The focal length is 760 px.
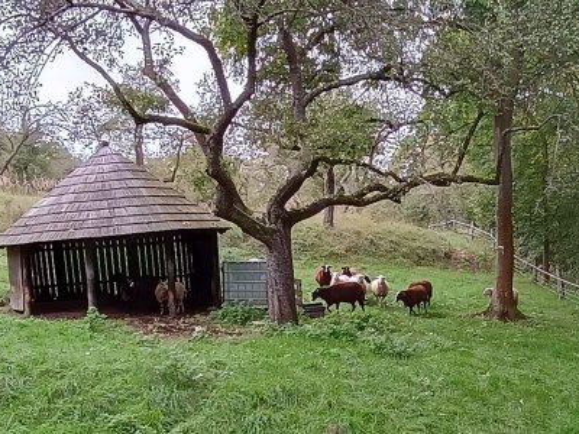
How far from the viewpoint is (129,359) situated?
8.20 m

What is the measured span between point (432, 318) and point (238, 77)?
5.36m

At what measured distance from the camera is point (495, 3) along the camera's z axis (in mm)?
11505

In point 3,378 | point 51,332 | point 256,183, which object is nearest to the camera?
point 3,378

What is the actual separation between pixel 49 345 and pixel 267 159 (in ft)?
23.7

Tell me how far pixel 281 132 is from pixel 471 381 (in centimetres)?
463

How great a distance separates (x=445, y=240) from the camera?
2624cm

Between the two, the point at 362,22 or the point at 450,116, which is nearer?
the point at 362,22

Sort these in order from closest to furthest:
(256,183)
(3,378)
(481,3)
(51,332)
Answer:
1. (3,378)
2. (51,332)
3. (481,3)
4. (256,183)

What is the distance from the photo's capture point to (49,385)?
7.36 meters

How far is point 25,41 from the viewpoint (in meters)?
10.2

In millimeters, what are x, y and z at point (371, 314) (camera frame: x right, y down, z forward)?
(1362, 1622, 12622)

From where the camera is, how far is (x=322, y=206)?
37.4ft

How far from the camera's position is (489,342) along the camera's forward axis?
11.1m

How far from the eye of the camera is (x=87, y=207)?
12.6 meters

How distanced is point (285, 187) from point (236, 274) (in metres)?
2.60

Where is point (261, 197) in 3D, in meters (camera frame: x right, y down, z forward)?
(-0.92, -0.65, 25.35)

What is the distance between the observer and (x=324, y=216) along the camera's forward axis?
85.2ft

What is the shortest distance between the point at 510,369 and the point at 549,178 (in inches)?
346

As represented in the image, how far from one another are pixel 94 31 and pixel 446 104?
5.44m

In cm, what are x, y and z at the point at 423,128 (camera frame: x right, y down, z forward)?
(226, -150, 1276)

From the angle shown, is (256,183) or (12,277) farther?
(256,183)

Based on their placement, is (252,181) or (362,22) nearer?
(362,22)
